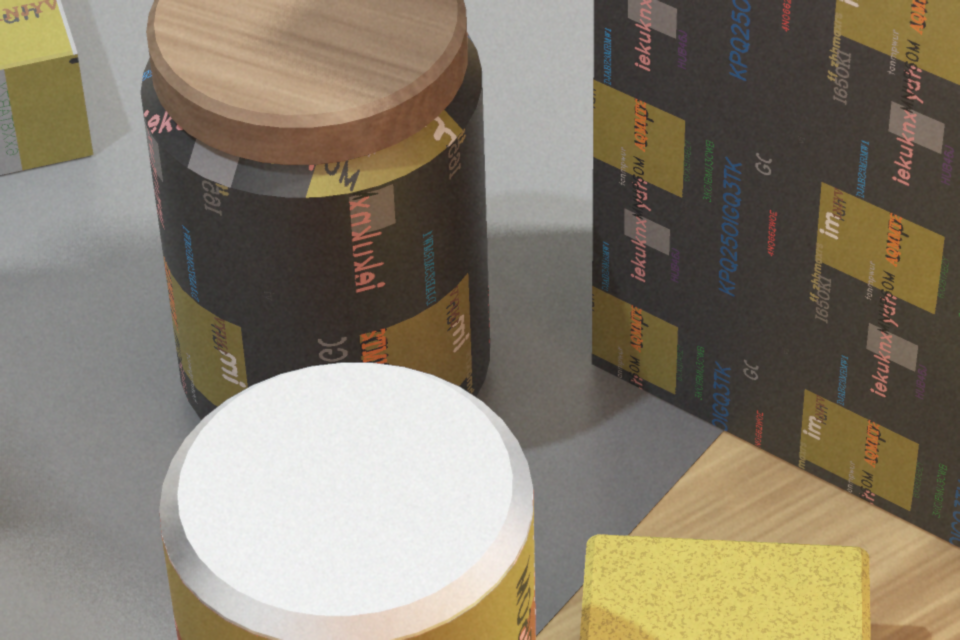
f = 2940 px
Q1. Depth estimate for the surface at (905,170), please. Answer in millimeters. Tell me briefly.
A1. 637 millimeters, roughly.

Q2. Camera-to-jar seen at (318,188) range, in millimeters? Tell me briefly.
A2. It's about 656 millimeters away.

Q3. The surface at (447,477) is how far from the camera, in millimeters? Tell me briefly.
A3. It's about 579 millimeters away.

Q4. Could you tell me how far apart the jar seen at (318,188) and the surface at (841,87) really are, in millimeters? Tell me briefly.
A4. I get 118 millimeters.

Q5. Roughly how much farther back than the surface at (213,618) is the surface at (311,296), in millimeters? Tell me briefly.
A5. The surface at (311,296) sits 113 millimeters further back.

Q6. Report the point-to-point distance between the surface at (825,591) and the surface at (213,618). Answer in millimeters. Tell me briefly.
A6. Just about 159 millimeters.

